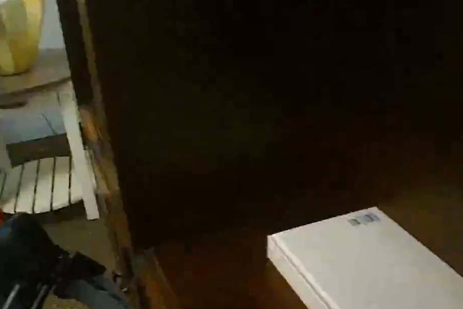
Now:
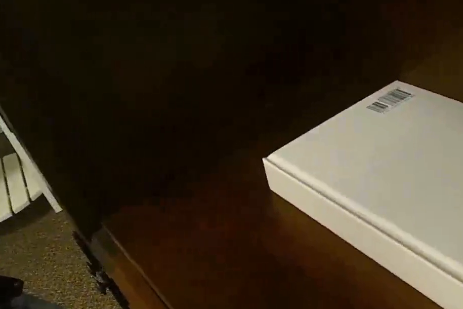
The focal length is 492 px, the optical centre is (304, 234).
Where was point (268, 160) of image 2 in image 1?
[271, 238]
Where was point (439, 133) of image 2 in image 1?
[385, 251]
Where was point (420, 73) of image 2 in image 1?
[391, 206]
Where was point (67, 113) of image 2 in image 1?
[150, 171]
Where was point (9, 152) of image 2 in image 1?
[63, 155]
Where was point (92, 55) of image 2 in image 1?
[178, 140]
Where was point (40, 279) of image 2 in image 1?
hidden
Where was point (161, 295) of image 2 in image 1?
[176, 305]
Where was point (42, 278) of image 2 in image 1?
hidden
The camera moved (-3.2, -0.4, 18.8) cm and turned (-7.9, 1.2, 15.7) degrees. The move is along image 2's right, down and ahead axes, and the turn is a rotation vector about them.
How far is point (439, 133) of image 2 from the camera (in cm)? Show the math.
Match in image 1: (385, 251)
Lens distortion: small
Corrected for the turn = (385, 251) rotated by (7.9, -1.2, -15.7) degrees = (367, 163)
Parallax in x = 367 − 439 = -72 px
Pixels from centre = 367 − 304 = 63 px
Depth = (focal length × move right − pixels from centre × move ahead) / parallax = (492 × (-3.2) − 63 × 18.8) / (-72) = (-1574.4 − 1184.4) / (-72) = -2758.8 / (-72) = 38.3 cm
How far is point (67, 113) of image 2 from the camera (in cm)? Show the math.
Match in image 1: (150, 171)
Lens distortion: too large to triangulate
Estimated depth ≈ 38.0 cm
